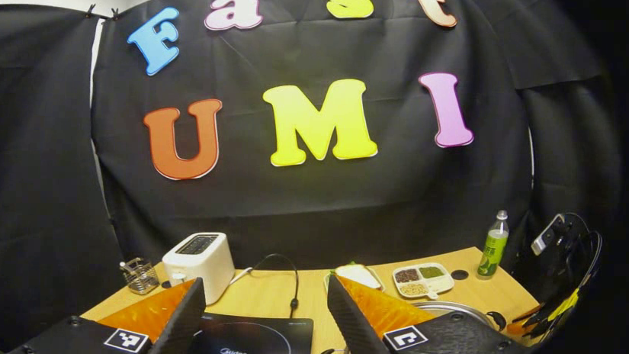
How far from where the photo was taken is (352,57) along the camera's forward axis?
0.737m

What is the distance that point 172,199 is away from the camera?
75.6 centimetres

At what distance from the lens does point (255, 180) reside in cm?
76.3

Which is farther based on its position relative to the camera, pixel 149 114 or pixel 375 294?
pixel 149 114

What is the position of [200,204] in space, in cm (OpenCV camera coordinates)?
(-38.4, 11.0, 76.2)

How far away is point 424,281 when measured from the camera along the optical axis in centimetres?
53.6

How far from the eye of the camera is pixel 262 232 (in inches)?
30.53

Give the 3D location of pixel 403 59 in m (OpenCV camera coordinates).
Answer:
(0.333, -0.455, 0.727)

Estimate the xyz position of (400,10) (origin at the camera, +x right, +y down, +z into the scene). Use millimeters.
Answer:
(384, -728, 703)

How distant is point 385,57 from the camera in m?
0.731

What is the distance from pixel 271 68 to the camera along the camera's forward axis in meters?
0.730

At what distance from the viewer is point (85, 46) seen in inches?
21.15

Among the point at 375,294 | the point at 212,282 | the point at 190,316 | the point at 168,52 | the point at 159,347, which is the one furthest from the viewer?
the point at 168,52

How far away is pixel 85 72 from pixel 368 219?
4.259 feet

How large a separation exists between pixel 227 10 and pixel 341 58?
500 millimetres

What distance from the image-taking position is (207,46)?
2.327 ft

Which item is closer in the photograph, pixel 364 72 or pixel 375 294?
pixel 375 294

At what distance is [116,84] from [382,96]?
3.424 feet

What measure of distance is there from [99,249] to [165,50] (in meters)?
0.936

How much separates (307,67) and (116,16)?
3.451ft

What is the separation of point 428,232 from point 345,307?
0.786 m

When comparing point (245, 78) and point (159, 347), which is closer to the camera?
point (159, 347)

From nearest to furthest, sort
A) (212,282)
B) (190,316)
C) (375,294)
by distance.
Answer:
(190,316), (375,294), (212,282)
